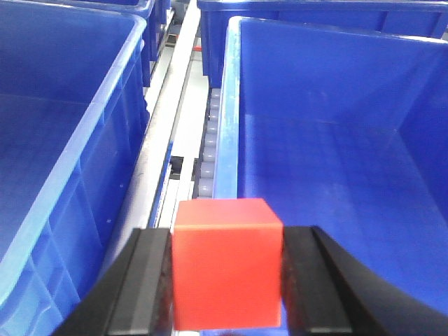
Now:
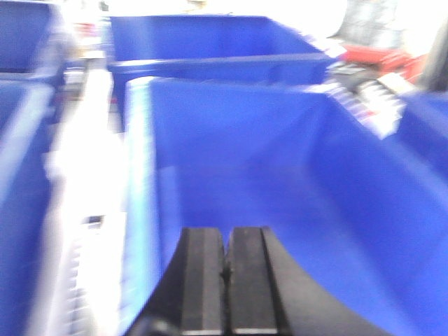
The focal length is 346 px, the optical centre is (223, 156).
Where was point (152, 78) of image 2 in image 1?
[245, 18]
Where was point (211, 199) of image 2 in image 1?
[292, 152]
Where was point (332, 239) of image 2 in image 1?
[424, 212]
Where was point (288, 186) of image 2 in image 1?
[379, 149]
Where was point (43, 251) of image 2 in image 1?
[131, 178]
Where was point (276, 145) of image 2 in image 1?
[372, 103]
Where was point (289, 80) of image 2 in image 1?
[399, 30]
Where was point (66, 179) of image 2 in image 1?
[155, 115]
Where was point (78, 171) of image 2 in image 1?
[165, 108]
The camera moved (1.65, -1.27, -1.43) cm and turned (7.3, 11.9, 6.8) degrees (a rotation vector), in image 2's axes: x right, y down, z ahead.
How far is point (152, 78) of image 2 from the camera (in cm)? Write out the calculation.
Match in image 1: (245, 18)
Lens distortion: small
With the camera's turn undone = (245, 18) rotated by (-7.3, -11.9, -6.8) degrees = (160, 68)
Shift in y = 68 - 78 = -10 px
Pixels from centre = 68 - 156 = -88 px
Depth = (focal length * move down - pixels from centre * move ahead) / shift = (346 * (-1.27) - (-88) * (-1.43)) / (-10) = (-439.42 - 125.84) / (-10) = -565.26 / (-10) = 56.5 cm
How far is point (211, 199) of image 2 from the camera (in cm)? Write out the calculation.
Match in image 1: (292, 152)
Lens distortion: small
With the camera's turn undone = (292, 152) rotated by (-7.3, -11.9, -6.8) degrees = (221, 192)
Shift in x = 221 - 211 = 10 px
Pixels from centre = 221 - 223 = -2 px
Depth = (focal length * move right - pixels from centre * move ahead) / shift = (346 * 1.65 - (-2) * (-1.43)) / 10 = (570.9 - 2.86) / 10 = 568.04 / 10 = 56.8 cm
